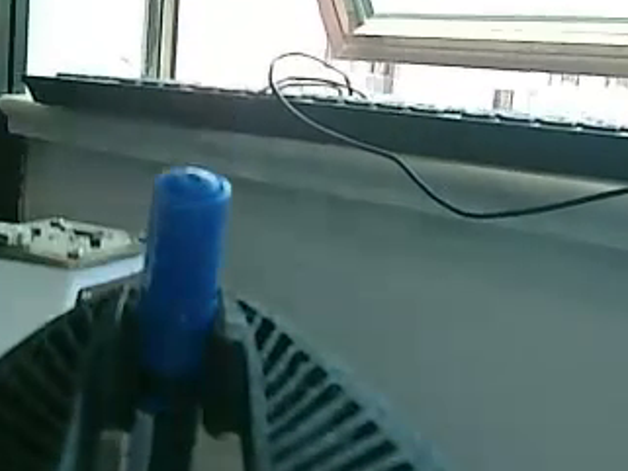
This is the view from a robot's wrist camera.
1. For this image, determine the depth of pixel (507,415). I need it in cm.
Pixel (507,415) sits about 50.2 cm away.
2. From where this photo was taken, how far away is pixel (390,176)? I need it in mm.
I'd say 515 mm.
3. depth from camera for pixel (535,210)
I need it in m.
Looks like 0.464 m.
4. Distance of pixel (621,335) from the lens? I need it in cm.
It's about 46.0 cm away.
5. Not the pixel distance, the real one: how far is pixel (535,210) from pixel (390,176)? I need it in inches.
Looks like 3.4 in.
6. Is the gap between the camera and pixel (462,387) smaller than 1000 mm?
Yes.
